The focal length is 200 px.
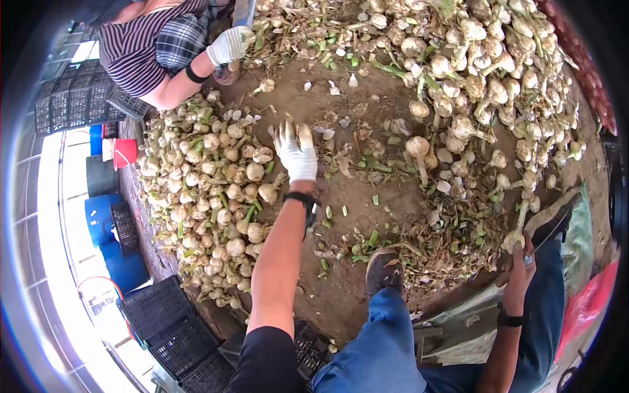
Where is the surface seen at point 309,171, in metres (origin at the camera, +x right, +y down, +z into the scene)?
(-0.020, -0.066, 0.433)

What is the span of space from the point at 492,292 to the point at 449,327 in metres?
0.18

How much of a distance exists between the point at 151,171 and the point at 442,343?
125.7 centimetres

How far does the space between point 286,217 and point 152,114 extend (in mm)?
1312

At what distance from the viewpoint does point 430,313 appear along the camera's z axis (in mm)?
495

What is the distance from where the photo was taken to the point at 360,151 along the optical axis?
18.71 inches

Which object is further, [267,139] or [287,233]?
[267,139]

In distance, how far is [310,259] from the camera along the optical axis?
23.54 inches

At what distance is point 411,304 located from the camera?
0.51 metres

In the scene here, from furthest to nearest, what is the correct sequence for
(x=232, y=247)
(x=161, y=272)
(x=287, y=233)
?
1. (x=161, y=272)
2. (x=232, y=247)
3. (x=287, y=233)

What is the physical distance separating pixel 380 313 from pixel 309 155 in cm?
39.8

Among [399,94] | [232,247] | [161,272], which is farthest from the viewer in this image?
[161,272]

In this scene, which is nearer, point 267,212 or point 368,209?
point 368,209

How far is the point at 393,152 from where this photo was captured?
0.45m

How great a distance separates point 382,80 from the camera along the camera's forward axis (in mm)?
414

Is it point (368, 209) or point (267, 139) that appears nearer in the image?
point (368, 209)

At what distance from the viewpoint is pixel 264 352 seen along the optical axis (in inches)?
7.93

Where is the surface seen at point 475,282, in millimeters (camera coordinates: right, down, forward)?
(457, 237, 421)

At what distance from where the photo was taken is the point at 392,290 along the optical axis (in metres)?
0.41

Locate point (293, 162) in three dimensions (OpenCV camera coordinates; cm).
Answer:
(-5.4, -8.5, 43.4)

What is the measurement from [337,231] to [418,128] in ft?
1.11

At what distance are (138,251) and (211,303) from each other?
151.4 centimetres

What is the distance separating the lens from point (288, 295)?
1.031 ft
